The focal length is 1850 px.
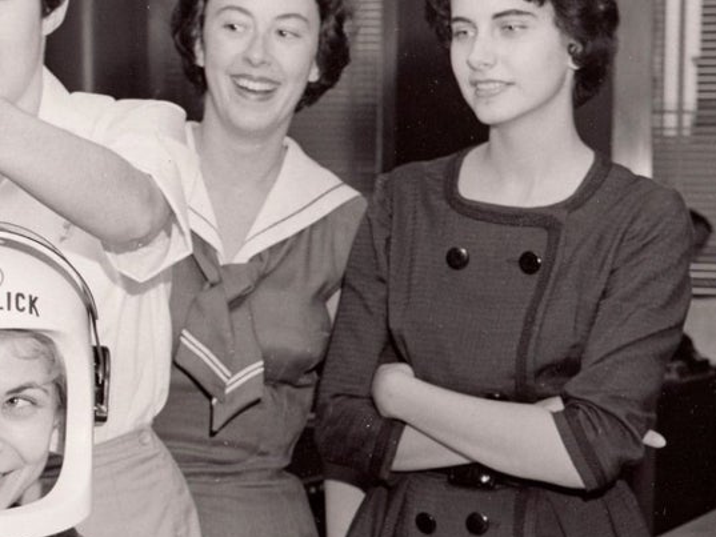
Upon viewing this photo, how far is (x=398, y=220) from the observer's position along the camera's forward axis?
7.48 feet

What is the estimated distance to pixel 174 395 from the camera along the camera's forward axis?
229 centimetres

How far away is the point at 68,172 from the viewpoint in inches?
67.2

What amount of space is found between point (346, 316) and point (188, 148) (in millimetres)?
286

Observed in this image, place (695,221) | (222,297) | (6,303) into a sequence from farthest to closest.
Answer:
(695,221), (222,297), (6,303)

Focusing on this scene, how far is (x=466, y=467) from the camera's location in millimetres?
2193

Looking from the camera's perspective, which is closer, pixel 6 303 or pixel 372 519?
pixel 6 303

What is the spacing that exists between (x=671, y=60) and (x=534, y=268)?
20.9 ft

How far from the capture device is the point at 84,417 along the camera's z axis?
150 centimetres

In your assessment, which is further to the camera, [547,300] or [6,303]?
[547,300]

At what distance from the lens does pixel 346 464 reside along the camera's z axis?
2.23 m

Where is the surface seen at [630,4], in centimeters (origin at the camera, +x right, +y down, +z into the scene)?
(122, -118, 828)

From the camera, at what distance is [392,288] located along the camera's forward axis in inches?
88.7

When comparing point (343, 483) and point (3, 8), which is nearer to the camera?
point (3, 8)

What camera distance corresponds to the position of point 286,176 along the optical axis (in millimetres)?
2366

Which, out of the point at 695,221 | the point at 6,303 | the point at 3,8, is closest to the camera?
the point at 6,303

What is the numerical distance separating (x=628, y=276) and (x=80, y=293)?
0.83m

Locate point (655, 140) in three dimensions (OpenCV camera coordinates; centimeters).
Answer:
(135, -58, 839)

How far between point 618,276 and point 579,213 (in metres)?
0.09

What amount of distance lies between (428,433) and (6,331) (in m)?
0.75

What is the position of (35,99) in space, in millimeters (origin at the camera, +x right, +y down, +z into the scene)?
(-347, -182, 2000)

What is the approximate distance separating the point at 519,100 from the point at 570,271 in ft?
0.69

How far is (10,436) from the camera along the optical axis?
1.52 meters
